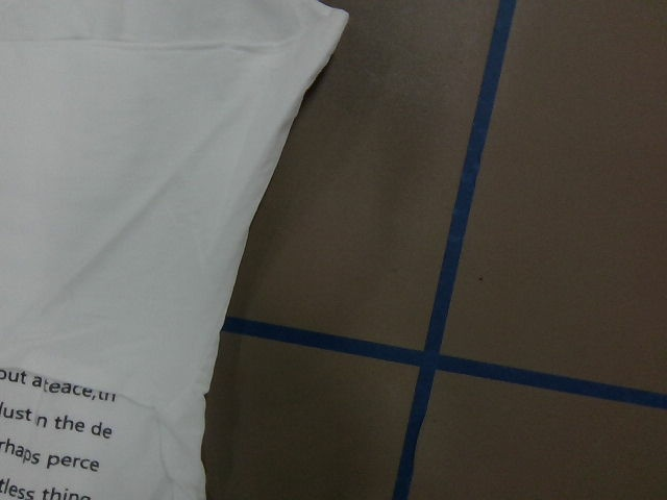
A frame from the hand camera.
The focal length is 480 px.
the surface at (150, 469) observed depth: 29 cm
depth to the surface at (351, 41): 29 cm
the surface at (202, 471) ↔ the surface at (6, 109) distance: 25 cm
the surface at (202, 471) camera range: 30 cm
